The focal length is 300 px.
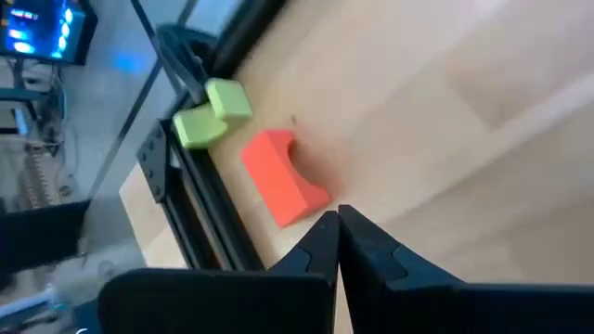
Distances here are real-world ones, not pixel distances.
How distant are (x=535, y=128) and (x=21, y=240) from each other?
10.858 feet

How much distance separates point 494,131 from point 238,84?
18.4 centimetres

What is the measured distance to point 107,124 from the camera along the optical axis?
8.251 feet

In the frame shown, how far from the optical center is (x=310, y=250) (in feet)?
0.229

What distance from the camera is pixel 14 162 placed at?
345.6cm

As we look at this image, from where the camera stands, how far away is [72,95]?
9.513 feet

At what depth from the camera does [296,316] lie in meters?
0.036

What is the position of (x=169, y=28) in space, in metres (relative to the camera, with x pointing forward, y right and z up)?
(0.255, -0.112, 0.121)

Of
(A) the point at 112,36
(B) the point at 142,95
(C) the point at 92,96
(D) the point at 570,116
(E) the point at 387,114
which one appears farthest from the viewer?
(C) the point at 92,96

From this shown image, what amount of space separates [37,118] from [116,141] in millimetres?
1949

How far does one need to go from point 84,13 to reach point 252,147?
3211 millimetres

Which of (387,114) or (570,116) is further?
(387,114)

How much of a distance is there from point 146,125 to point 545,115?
2.327 meters

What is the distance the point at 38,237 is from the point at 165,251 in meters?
3.021

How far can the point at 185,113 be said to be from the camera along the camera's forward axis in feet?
0.840

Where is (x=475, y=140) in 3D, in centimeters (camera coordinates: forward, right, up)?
(15.7, 9.3, 1.5)

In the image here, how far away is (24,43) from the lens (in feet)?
8.348

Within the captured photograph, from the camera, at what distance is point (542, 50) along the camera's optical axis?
13.7 centimetres

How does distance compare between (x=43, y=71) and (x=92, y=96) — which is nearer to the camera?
(x=92, y=96)

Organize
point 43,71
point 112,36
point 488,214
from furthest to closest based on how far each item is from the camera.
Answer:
1. point 43,71
2. point 112,36
3. point 488,214

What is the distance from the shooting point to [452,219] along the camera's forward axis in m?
0.168

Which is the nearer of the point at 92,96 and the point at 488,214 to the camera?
the point at 488,214

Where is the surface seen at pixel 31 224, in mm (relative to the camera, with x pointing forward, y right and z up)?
(2490, -2252, -462)
